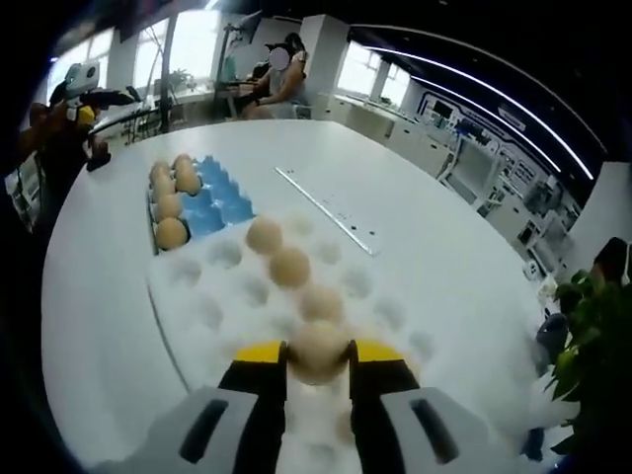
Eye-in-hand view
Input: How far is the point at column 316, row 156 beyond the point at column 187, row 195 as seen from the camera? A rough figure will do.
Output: approximately 0.29 metres
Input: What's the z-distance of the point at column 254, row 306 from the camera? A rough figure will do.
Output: approximately 0.18 metres
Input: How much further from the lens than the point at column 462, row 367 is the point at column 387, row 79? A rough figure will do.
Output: approximately 4.53 metres
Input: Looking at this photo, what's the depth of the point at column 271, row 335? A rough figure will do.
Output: approximately 0.17 metres
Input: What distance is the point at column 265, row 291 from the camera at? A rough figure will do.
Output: approximately 0.20 metres
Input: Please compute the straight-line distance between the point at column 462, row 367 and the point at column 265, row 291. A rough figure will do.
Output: approximately 0.28 metres
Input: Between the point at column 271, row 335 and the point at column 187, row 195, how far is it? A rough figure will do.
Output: approximately 0.23 metres
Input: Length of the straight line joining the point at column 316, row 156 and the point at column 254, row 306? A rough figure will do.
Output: approximately 0.48 metres
